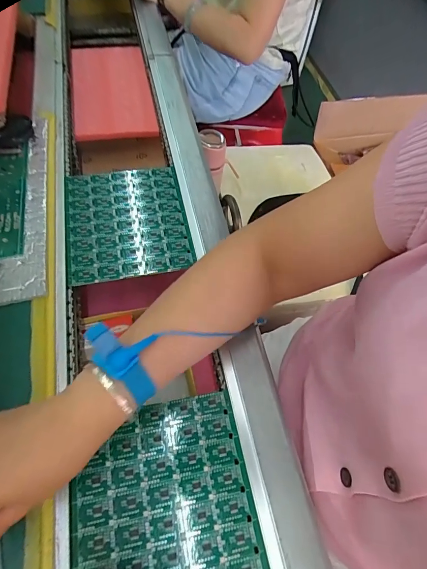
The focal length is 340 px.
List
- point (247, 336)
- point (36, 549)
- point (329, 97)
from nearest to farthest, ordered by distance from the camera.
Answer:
point (36, 549) → point (247, 336) → point (329, 97)

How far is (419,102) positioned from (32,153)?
120.3 centimetres

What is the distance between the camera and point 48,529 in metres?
0.269

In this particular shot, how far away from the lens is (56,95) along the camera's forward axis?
553 millimetres

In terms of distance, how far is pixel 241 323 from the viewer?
31.4 centimetres

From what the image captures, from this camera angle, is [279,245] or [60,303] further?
[60,303]

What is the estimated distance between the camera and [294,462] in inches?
12.02

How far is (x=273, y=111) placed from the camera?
1.021m

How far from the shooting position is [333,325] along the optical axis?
40.9 cm

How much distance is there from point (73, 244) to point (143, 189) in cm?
12.2

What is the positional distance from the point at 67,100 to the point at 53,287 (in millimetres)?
370

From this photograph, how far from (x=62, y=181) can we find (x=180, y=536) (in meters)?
0.428

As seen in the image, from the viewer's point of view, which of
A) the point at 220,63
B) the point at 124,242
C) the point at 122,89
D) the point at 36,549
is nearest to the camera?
the point at 36,549

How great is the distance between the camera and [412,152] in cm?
21.8

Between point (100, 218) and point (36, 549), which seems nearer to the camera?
point (36, 549)

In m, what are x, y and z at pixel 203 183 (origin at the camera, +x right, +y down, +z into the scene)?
(-0.013, -0.137, 0.464)

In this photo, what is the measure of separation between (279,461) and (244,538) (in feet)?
0.216

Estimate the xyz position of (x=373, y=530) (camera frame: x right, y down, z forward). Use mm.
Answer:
(123, 189, 263)

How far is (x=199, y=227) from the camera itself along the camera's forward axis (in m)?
0.429

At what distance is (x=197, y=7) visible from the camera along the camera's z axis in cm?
71.6

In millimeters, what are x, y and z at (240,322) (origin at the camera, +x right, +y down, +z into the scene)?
(24, 35, 314)

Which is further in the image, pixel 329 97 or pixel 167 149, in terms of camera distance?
pixel 329 97

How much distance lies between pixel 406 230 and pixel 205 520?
0.279 m
